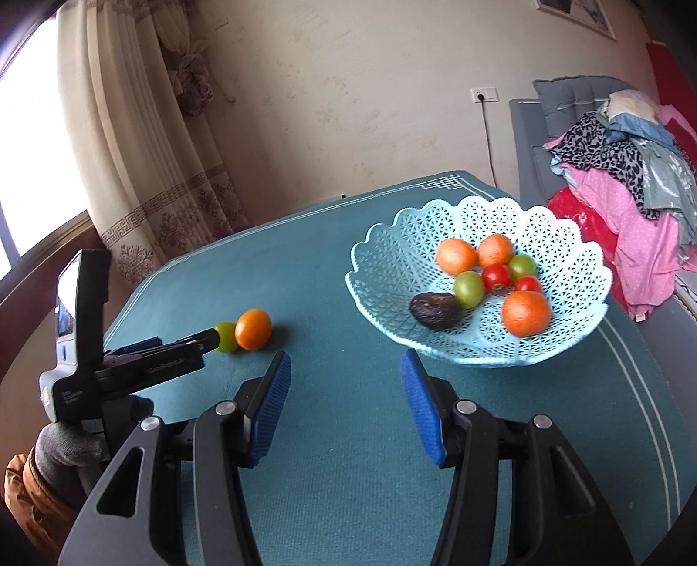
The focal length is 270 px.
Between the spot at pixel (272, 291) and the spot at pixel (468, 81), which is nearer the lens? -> spot at pixel (272, 291)
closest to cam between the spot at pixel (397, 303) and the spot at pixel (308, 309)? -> spot at pixel (397, 303)
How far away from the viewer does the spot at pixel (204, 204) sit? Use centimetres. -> 105.7
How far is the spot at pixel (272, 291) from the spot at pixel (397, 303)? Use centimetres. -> 18.1
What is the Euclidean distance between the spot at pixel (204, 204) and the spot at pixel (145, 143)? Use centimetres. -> 44.0
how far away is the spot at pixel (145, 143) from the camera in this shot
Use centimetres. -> 63.8
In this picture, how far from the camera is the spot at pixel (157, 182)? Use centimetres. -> 68.0
